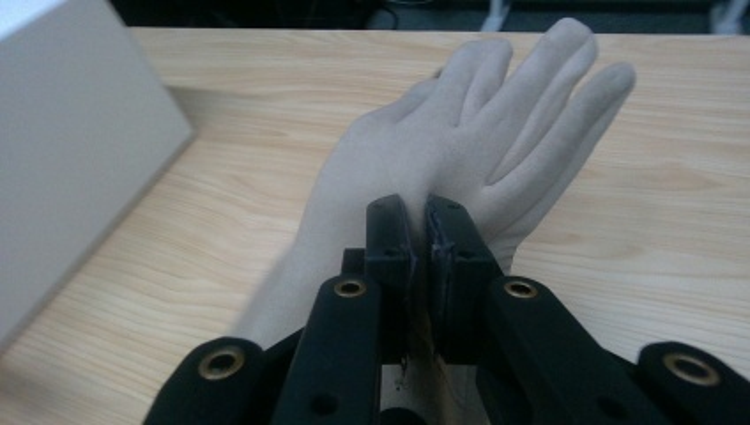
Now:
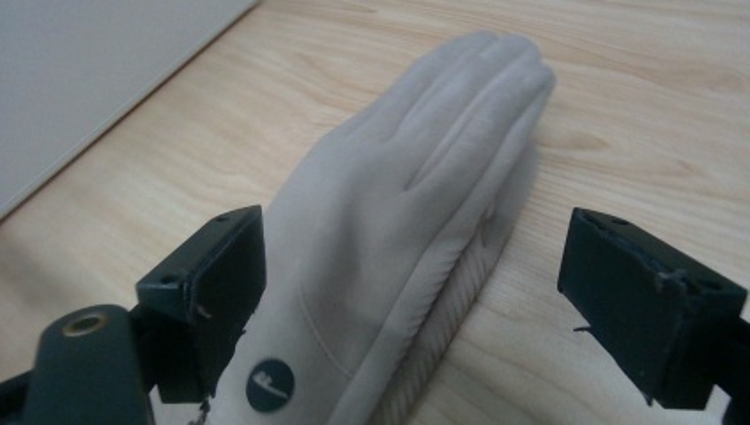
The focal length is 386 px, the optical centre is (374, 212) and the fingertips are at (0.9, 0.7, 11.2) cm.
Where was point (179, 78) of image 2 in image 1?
[137, 207]
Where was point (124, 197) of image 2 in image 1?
[106, 312]
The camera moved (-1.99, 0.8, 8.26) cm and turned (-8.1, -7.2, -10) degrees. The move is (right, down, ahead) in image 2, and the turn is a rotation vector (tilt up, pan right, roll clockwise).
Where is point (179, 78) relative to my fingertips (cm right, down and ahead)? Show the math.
Match in image 1: (137, 207)
Lens distortion: small
Corrected for the turn = (137, 207) rotated by (8.1, 7.2, 10) degrees = (204, 119)
Disparity in y = 119 − 78 = 41 px
Pixels from centre = 119 − 212 = -93 px
Depth = (focal length × move down − pixels from centre × move ahead) ÷ disparity = (386 × 0.8 − (-93) × 8.26) ÷ 41 = (308.8 − (-768.18)) ÷ 41 = 1076.98 ÷ 41 = 26.3 cm
Right of the camera = (x − centre x) × depth ÷ focal length = (179 − 374) × 26.3 ÷ 386 = -13.3 cm
Down from the camera = (y − centre y) × depth ÷ focal length = (78 − 212) × 26.3 ÷ 386 = -9.1 cm
From the fingertips = (right, down, depth) − fingertips = (-13.3, -9.1, 26.3) − (0.9, 0.7, 11.2) = (-14.2, -9.8, 15.1) cm
Between the fingers? no
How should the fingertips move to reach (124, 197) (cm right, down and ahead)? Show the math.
Match in image 1: (106, 312)
Lens distortion: small
Corrected for the turn = (106, 312) rotated by (8.1, 7.2, 10) degrees = (169, 211)
Disparity in x = 169 − 124 = 45 px
Pixels from centre = 169 − 374 = -205 px
Depth = (focal length × move right − pixels from centre × move ahead) ÷ disparity = (386 × (-1.99) − (-205) × 8.26) ÷ 45 = (-768.14 − (-1693.3)) ÷ 45 = 925.16 ÷ 45 = 20.6 cm
Right of the camera = (x − centre x) × depth ÷ focal length = (124 − 374) × 20.6 ÷ 386 = -13.3 cm
Down from the camera = (y − centre y) × depth ÷ focal length = (197 − 212) × 20.6 ÷ 386 = -0.8 cm
From the fingertips = (right, down, depth) − fingertips = (-13.3, -0.8, 20.6) − (0.9, 0.7, 11.2) = (-14.2, -1.5, 9.4) cm
Between the fingers? no
